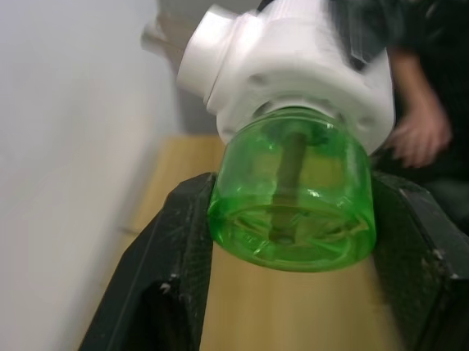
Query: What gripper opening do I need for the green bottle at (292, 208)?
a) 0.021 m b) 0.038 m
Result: b)
